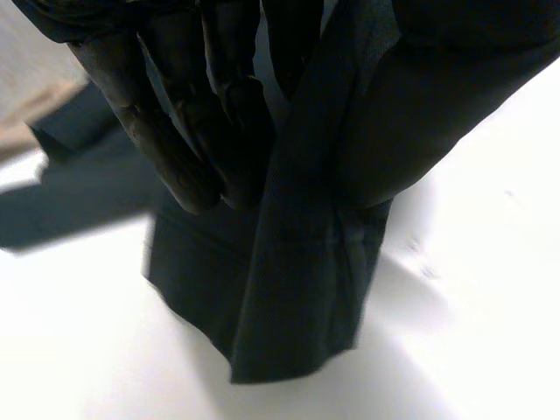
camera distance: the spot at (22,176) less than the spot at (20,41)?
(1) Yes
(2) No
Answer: 1
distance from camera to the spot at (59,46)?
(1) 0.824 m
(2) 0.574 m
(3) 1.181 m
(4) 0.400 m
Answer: 2
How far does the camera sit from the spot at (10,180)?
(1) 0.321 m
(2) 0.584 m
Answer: 1
